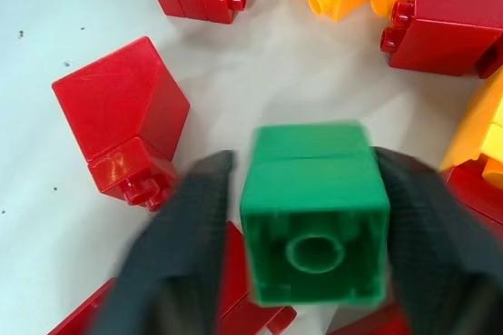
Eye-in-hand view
[request] Ignore everything else; how wide is the green block? Reply in plain English.
[reply] The green block: about 30 mm.
[request] What's the camera depth reading for the green block? Reply in plain English.
[reply] I'd estimate 72 mm.
[request] How long is the green block in reality? Reply in plain English.
[reply] 47 mm.
